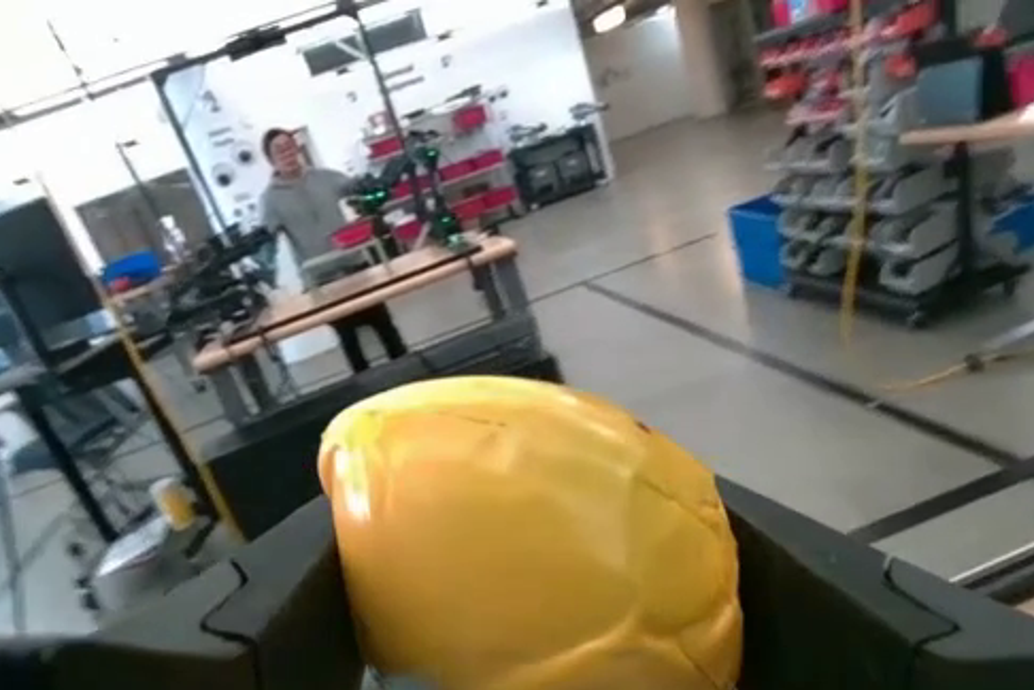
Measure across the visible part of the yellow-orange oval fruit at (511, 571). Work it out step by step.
Real size ~ 4.3 cm
Edges: (345, 571), (737, 571)
Size in pixels = 737 - 345 = 392 px
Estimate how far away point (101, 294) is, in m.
2.47
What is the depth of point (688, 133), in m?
5.75
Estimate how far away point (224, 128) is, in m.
4.29
